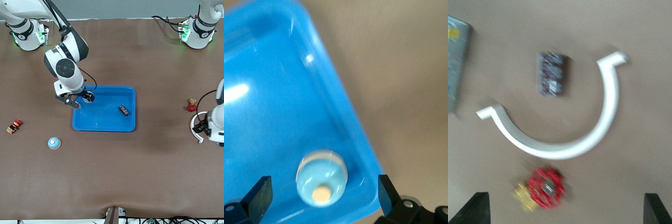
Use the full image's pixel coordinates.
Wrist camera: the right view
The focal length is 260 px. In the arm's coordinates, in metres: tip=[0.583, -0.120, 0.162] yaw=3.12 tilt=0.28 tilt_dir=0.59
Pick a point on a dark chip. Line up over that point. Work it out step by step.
Dark chip: pixel (552, 73)
Where the gripper would land: (604, 129)
Gap right in the picture ≈ -0.057 m
Gap up in the picture ≈ 0.066 m
Picture right, in the arm's axes = (cos(yaw), sin(yaw)) = (cos(3.12), sin(3.12)) = (-1.000, 0.022)
Picture up, in the arm's axes = (-sin(yaw), cos(yaw)) = (-0.022, -1.000)
Move = gap right · picture right + gap up · picture up = -0.057 · (-1.000, 0.022) + 0.066 · (-0.022, -1.000) = (0.056, -0.067) m
Goal = tip + move = (0.583, -0.120) + (0.056, -0.067) = (0.639, -0.187) m
Length of the move = √(0.056² + (-0.067)²) = 0.087 m
Lined up before moving (within 0.02 m)? 0.087 ≥ 0.02, so no
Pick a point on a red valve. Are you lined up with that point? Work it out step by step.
Red valve: pixel (546, 187)
Where the gripper would land: (604, 129)
Gap right in the picture ≈ -0.072 m
Gap up in the picture ≈ -0.077 m
Picture right, in the arm's axes = (cos(yaw), sin(yaw)) = (cos(3.12), sin(3.12)) = (-1.000, 0.022)
Picture up, in the arm's axes = (-sin(yaw), cos(yaw)) = (-0.022, -1.000)
Move = gap right · picture right + gap up · picture up = -0.072 · (-1.000, 0.022) + (-0.077) · (-0.022, -1.000) = (0.074, 0.075) m
Goal = tip + move = (0.583, -0.120) + (0.074, 0.075) = (0.657, -0.045) m
Length of the move = √(0.074² + 0.075²) = 0.105 m
Lined up (within 0.02 m)? 0.105 ≥ 0.02, so no
